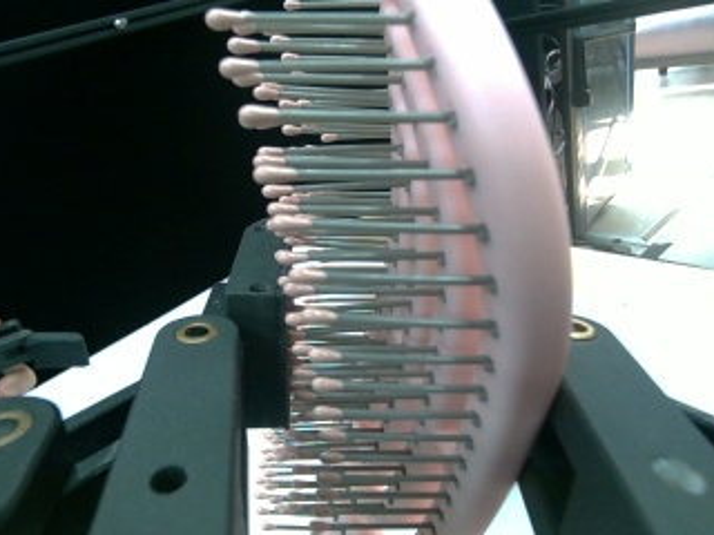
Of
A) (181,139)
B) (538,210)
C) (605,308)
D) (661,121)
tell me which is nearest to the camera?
(538,210)

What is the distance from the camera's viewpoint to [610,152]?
216.9 cm

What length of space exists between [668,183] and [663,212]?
270 mm

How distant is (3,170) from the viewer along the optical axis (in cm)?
94.8

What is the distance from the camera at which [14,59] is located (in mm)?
876

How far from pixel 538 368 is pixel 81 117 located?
1.167 meters

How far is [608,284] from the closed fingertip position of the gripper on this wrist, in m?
0.394

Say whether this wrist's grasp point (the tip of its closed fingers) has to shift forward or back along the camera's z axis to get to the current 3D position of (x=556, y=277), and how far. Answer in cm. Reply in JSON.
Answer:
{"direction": "back", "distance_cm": 5.2}

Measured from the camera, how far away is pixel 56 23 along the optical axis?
3.031 feet

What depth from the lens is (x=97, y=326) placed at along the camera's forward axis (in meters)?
1.118

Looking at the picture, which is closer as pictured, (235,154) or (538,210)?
(538,210)

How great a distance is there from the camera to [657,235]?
1761 mm

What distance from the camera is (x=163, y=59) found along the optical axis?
1052mm

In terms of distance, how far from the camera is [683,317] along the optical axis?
1.198 ft

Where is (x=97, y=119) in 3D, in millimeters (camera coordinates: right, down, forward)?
(-567, -324, 1011)

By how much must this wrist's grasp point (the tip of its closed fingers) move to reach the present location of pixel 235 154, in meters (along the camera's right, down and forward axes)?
(-0.307, -0.291, 1.084)

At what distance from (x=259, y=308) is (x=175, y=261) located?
1183 mm

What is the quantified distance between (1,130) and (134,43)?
33.1 cm

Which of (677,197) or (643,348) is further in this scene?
(677,197)

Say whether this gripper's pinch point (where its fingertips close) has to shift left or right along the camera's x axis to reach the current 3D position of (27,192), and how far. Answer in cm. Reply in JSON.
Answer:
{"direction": "left", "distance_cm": 70.5}

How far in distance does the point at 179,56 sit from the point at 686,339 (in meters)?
1.093

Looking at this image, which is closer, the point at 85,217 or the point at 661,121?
the point at 85,217

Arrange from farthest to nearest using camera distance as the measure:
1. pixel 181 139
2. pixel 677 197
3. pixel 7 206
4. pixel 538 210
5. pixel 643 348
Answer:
pixel 677 197 > pixel 181 139 > pixel 7 206 > pixel 643 348 > pixel 538 210

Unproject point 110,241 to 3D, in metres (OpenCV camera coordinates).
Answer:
(-0.576, -0.060, 1.088)

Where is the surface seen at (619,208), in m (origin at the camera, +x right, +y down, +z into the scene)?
(1.026, -0.232, 1.981)

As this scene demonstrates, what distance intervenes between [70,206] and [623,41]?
6.046 ft

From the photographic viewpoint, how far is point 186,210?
1.163m
